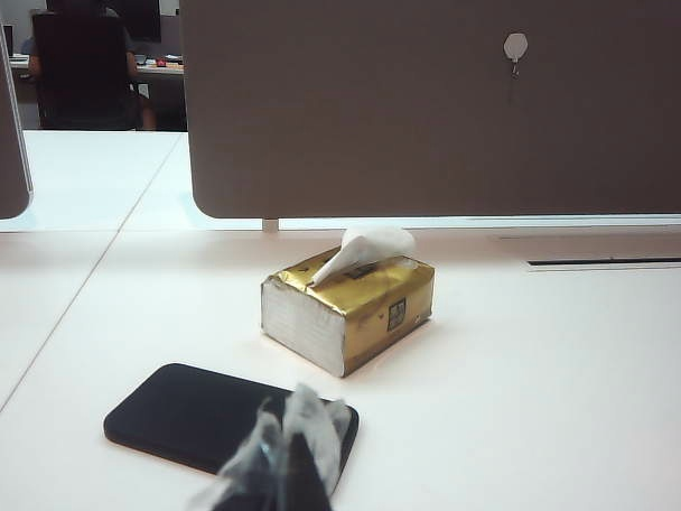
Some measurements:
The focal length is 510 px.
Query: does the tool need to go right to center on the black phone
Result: No.
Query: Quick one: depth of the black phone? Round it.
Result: From where the picture was taken, the black phone is about 35 cm away.
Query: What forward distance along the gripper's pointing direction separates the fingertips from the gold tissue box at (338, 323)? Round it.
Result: Along where the gripper points, the separation between its tips and the gold tissue box is 25 cm.
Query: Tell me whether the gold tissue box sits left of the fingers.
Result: No.
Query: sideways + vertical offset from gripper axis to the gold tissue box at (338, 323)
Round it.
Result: The alignment correction needed for the gold tissue box at (338, 323) in the tool frame is 1 cm right and 17 cm down.
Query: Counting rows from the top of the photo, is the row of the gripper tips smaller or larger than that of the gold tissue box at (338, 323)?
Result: The row number is larger for the gripper tips.
